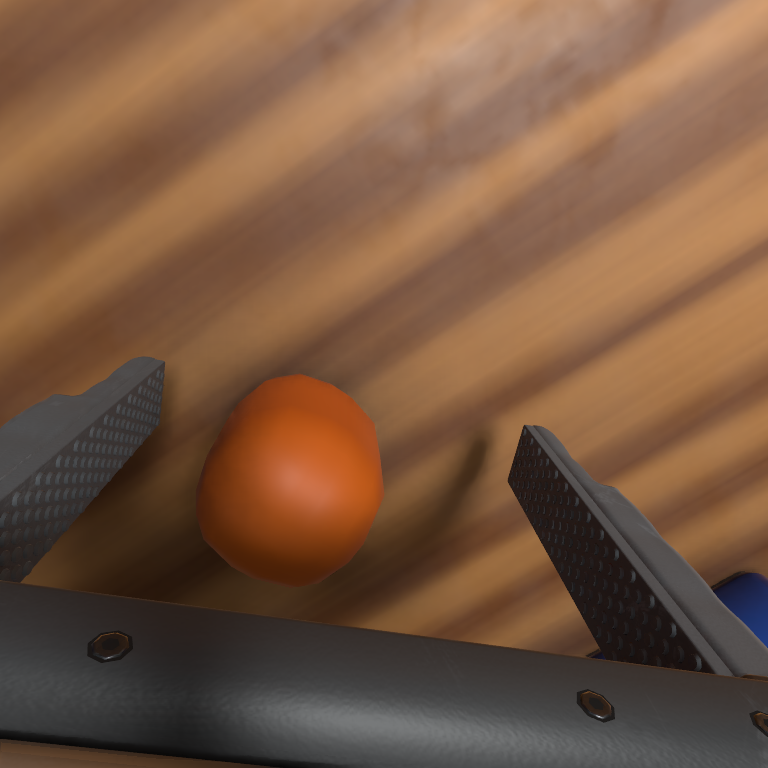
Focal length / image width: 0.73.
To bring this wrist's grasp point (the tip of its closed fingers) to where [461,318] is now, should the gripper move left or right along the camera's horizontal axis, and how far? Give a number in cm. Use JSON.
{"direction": "right", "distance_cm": 4.6}

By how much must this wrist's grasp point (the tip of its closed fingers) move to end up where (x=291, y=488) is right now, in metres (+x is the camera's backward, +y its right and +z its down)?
(0.041, -0.013, 0.016)

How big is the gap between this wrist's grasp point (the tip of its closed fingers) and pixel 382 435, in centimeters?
4.7

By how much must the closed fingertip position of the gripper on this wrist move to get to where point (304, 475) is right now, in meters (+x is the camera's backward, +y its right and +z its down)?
(0.040, -0.009, 0.012)

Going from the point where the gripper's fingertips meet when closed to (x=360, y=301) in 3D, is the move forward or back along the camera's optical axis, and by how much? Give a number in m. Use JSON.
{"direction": "forward", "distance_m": 0.026}

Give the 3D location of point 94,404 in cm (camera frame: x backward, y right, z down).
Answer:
(-15.0, -7.6, 0.5)

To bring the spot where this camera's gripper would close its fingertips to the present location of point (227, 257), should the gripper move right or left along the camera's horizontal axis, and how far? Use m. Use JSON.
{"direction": "left", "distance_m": 0.047}

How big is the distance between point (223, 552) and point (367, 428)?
0.064 metres

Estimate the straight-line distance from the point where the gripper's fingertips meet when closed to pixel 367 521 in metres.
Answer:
0.040

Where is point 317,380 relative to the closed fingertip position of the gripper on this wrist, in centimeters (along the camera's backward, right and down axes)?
(-1.2, -1.1, -1.6)

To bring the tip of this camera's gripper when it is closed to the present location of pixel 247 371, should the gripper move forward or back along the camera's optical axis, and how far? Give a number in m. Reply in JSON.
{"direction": "forward", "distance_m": 0.032}

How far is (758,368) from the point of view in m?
0.252

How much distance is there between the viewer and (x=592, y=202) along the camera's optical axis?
8.92 inches

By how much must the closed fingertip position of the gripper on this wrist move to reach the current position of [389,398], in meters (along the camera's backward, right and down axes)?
(-0.039, 0.017, -0.008)

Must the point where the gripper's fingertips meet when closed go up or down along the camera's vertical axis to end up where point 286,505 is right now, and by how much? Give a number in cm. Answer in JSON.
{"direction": "down", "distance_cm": 2.1}

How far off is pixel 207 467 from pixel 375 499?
0.177ft

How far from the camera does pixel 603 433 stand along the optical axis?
257 mm

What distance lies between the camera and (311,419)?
0.181 m

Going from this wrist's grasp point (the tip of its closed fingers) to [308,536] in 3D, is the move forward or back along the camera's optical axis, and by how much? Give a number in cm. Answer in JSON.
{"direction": "back", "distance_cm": 3.8}

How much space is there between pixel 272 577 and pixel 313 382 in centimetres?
7.0
